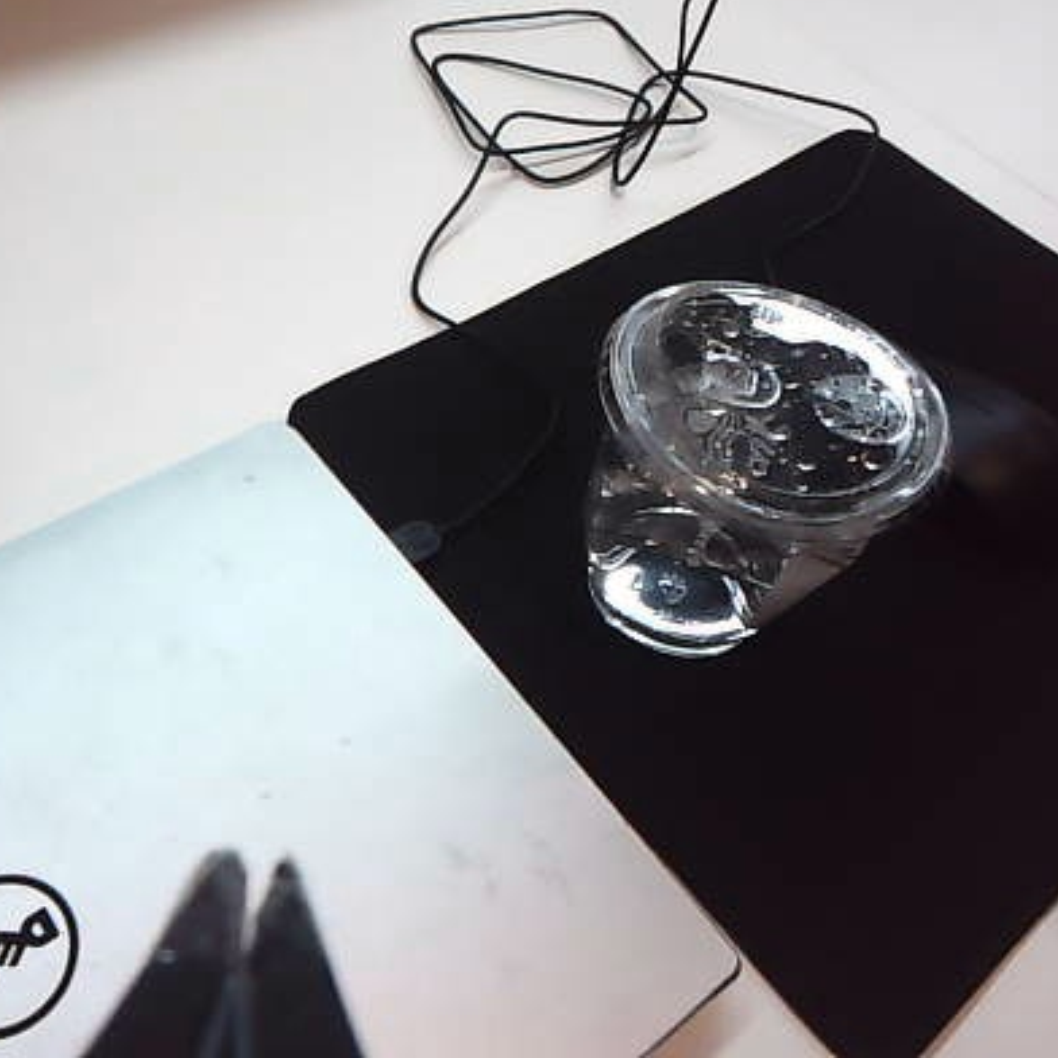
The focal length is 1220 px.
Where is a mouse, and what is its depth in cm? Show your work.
Pixel: (1013, 479)
Endpoints: (1003, 385), (1012, 550)
Span in pixels = sqrt((1012 - 1003)**2 + (550 - 385)**2) = 165 px
True span ~ 6.3 cm
Distance = focal length * true span / span in pixels = 1220 * 6.3 / 165 = 46.6 cm
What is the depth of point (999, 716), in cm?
41.0
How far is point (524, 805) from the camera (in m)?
0.357
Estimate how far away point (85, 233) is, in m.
0.526
